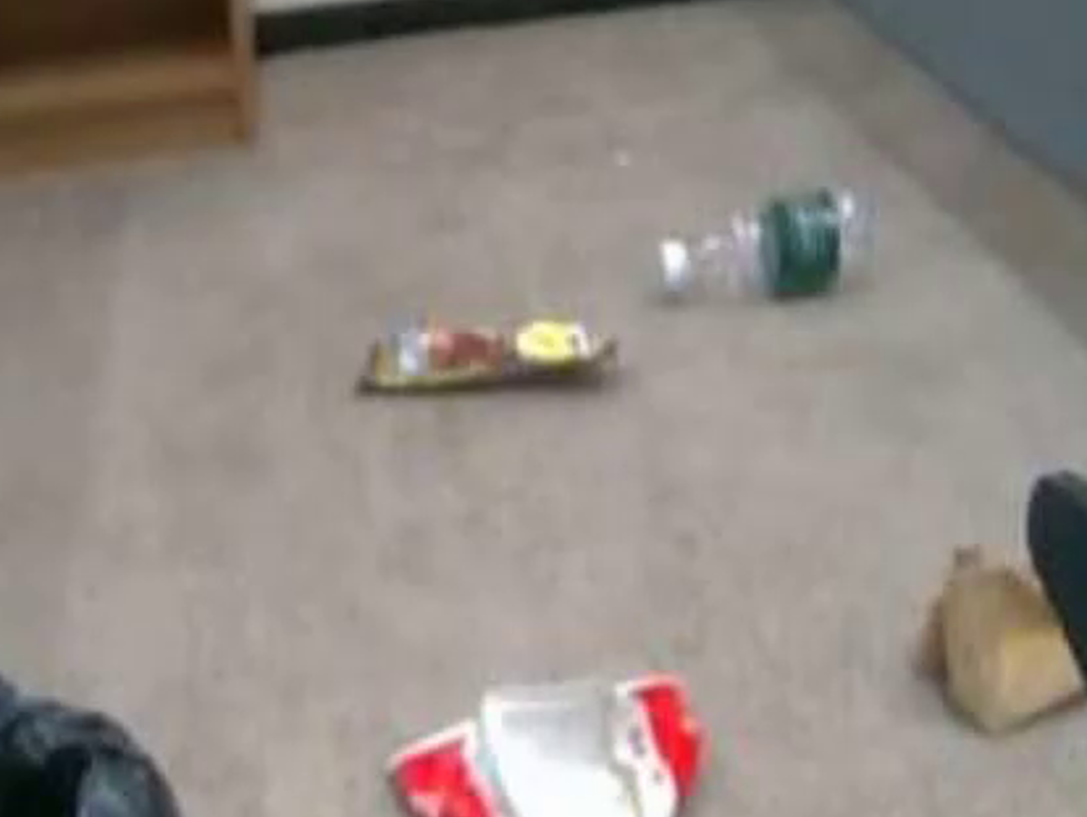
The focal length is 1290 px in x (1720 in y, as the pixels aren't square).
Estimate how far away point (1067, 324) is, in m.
1.023
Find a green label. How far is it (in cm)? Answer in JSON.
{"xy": [783, 250], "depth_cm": 108.8}
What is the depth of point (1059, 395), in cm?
94.1
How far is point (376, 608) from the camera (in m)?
0.826
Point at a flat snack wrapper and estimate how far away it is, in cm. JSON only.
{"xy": [492, 355], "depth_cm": 103.6}
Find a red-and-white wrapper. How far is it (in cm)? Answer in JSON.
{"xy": [555, 781], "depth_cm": 65.2}
